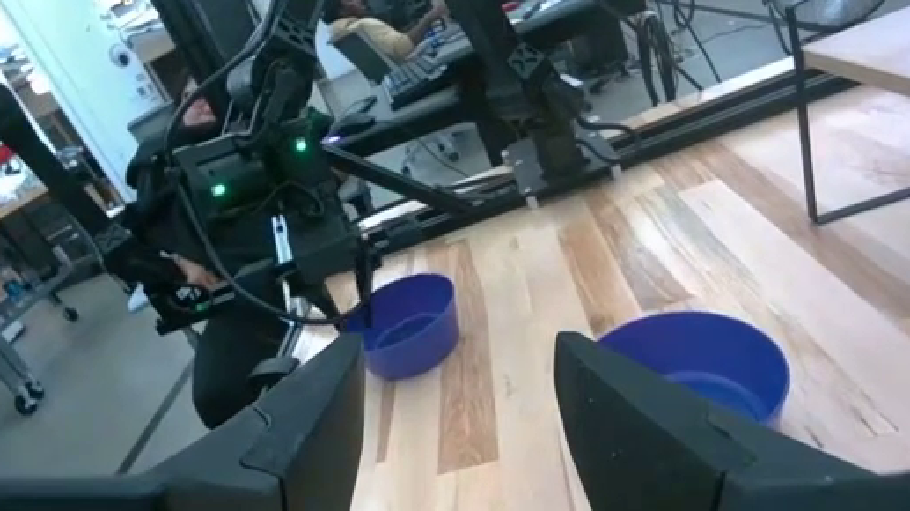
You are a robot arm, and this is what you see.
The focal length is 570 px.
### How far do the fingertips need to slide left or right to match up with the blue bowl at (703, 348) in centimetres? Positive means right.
18.0

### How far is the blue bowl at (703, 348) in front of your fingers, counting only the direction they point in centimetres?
22.5

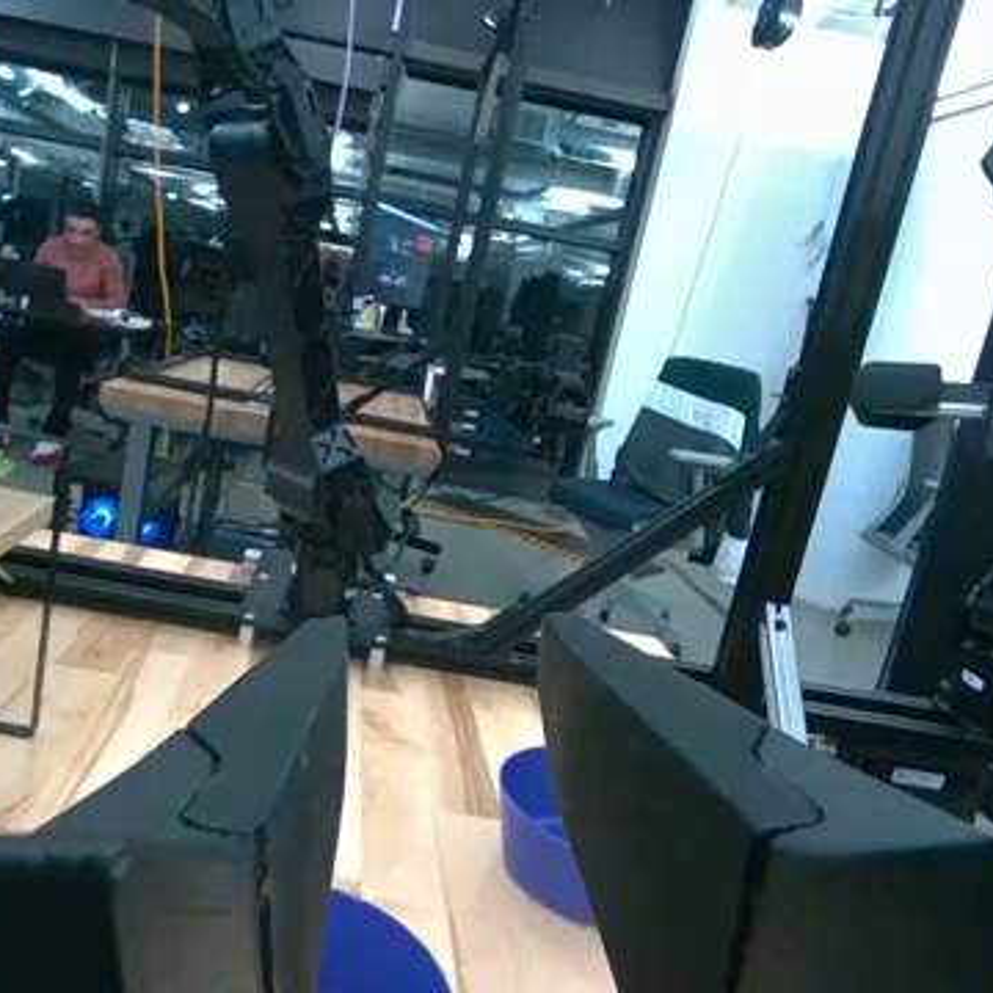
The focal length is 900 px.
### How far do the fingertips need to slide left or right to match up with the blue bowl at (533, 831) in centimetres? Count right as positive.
7.6

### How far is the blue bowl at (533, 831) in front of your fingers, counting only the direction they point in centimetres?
29.2

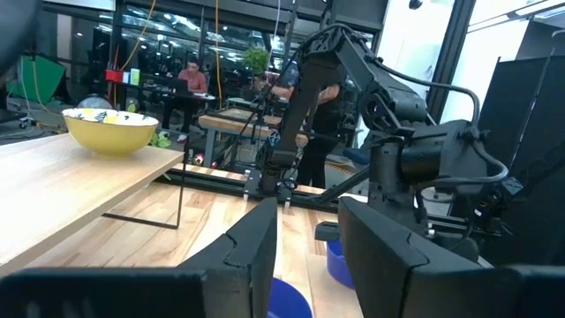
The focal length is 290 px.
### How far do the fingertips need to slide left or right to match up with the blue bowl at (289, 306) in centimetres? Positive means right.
-0.5

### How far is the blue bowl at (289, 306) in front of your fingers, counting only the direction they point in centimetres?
18.3

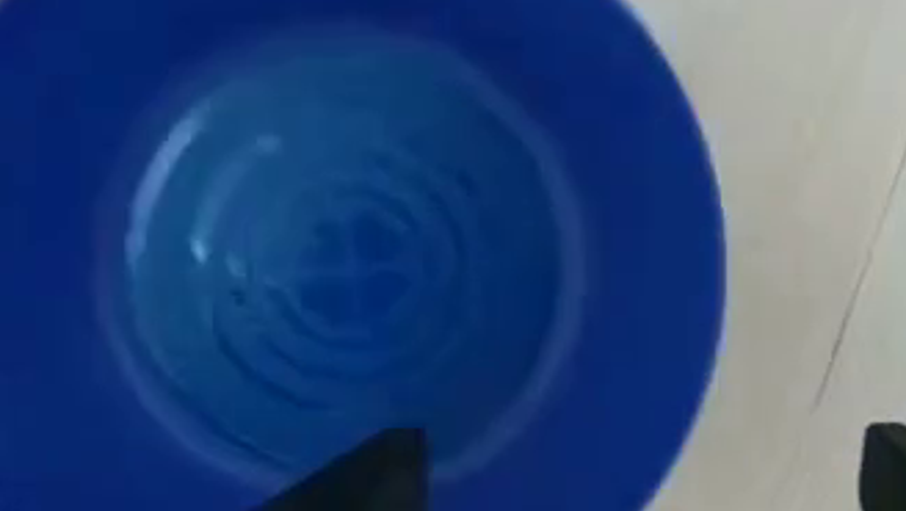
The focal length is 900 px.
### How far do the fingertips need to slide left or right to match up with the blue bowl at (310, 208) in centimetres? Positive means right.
-6.4

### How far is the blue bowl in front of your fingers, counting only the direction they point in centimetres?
8.2

